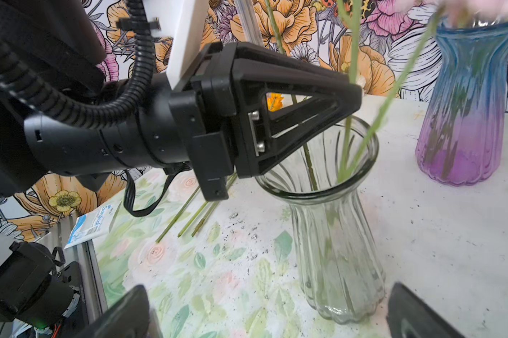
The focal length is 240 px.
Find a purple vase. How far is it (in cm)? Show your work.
Location: (460, 138)
Edges: (446, 183), (485, 26)
Size in pixels = √((485 − 446)² + (183 − 26)²) = 162 px
True size ≈ 21.0 cm
Depth = focal length × true size ÷ size in pixels = 240 × 21.0 ÷ 162 = 31.1 cm
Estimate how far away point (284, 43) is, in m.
0.80
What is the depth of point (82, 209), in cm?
67.8
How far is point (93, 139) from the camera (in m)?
0.14
